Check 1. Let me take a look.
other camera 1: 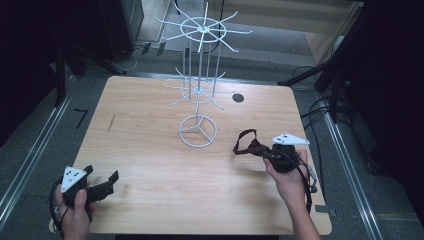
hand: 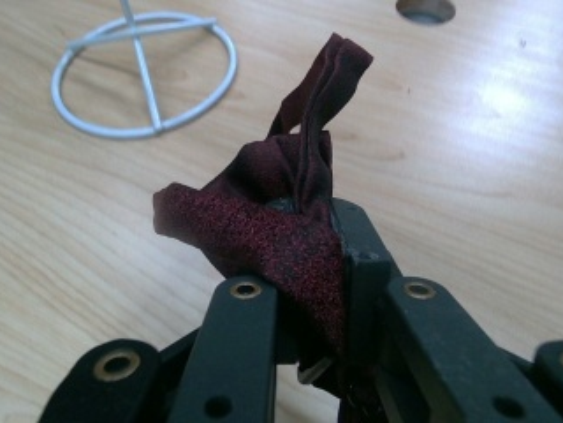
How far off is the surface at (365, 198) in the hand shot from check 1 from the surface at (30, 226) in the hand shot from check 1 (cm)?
About 19.4 cm.
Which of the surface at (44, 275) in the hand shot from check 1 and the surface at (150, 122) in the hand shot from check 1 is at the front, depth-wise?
The surface at (44, 275) in the hand shot from check 1.
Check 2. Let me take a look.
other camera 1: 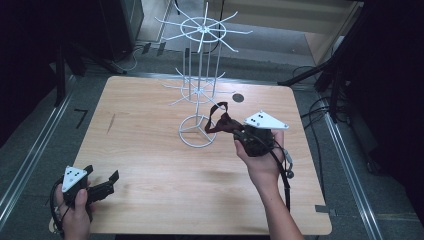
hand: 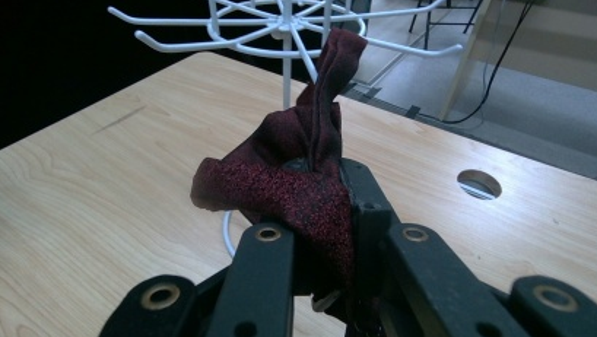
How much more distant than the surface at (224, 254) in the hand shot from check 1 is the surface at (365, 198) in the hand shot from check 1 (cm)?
About 12.9 cm.
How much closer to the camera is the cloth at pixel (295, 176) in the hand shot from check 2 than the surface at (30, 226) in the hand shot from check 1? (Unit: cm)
12.8 cm.
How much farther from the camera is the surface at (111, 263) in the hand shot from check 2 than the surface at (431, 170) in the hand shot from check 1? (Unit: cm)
7.2 cm.
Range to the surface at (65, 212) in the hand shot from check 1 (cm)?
About 22.2 cm.
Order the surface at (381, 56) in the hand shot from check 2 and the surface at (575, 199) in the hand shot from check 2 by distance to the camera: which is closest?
The surface at (575, 199) in the hand shot from check 2.
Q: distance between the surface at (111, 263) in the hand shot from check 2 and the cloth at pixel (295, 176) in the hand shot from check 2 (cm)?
About 29.2 cm.
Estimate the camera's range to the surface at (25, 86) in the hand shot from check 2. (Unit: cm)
About 59.5 cm.
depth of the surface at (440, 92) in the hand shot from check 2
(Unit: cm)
About 178.0 cm.
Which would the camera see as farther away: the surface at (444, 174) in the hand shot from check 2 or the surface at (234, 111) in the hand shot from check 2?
The surface at (234, 111) in the hand shot from check 2.
